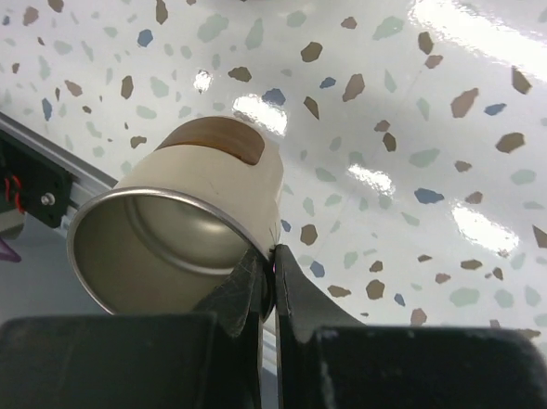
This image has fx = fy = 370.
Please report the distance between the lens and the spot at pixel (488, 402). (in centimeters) approximately 2.9 centimeters
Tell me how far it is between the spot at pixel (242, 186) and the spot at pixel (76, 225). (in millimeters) approximately 62 millimeters
